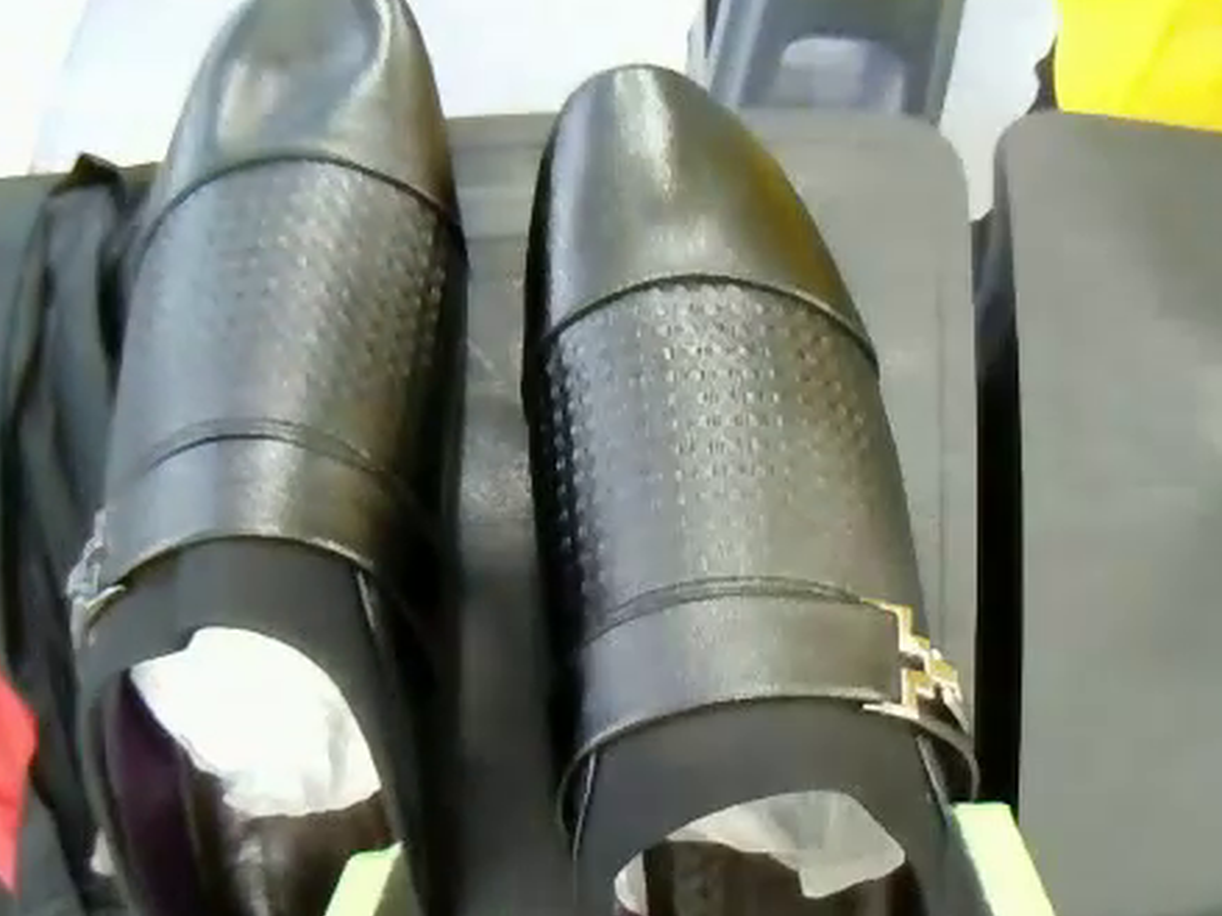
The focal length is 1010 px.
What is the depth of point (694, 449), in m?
0.197
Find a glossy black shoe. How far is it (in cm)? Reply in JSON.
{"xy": [727, 558], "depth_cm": 18.7}
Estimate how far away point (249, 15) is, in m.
0.215
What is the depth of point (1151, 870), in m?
0.278
